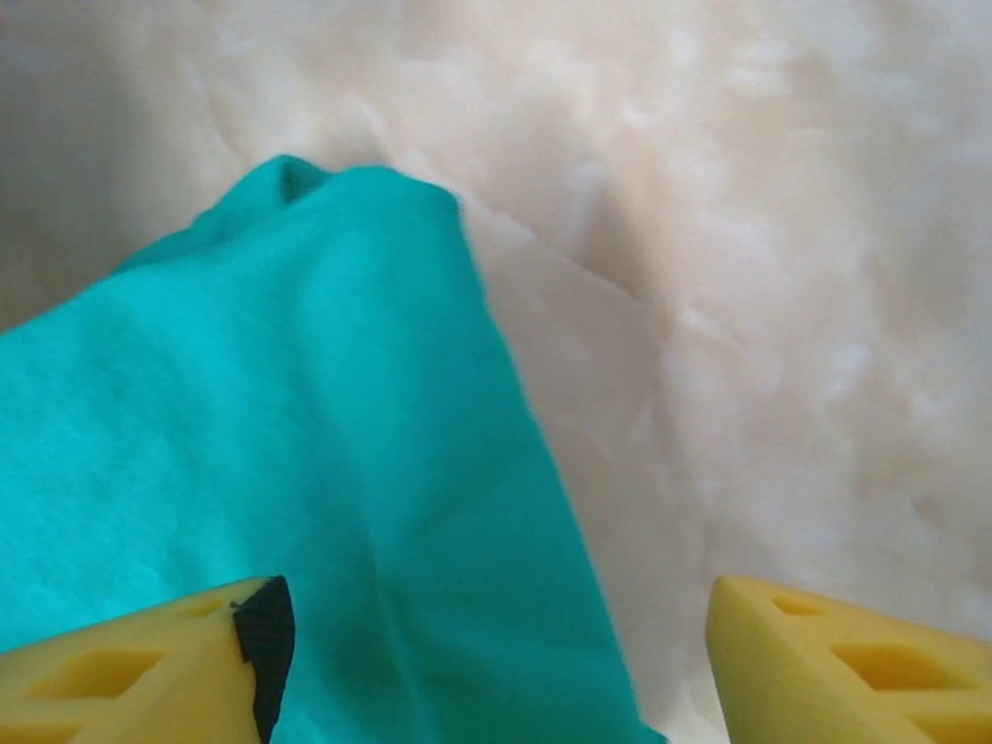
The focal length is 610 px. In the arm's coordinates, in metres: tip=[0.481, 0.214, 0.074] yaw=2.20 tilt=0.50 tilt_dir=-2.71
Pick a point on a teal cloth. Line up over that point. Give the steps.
Teal cloth: pixel (408, 527)
Spot straight below the gripper: (477, 542)
Error right in the picture ≈ -0.016 m
Error up in the picture ≈ 0.004 m
Picture right, in the arm's axes = (cos(yaw), sin(yaw)) = (cos(2.20), sin(2.20)) = (-0.589, 0.808)
Picture up, in the arm's axes = (-sin(yaw), cos(yaw)) = (-0.808, -0.589)
Move = error right · picture right + error up · picture up = -0.016 · (-0.589, 0.808) + 0.004 · (-0.808, -0.589) = (0.006, -0.015) m
Goal = tip + move = (0.481, 0.214) + (0.006, -0.015) = (0.487, 0.199) m
Distance to move = √(0.006² + (-0.015)²) = 0.016 m
Lined up already (within 0.02 m)? 0.016 < 0.02, so yes
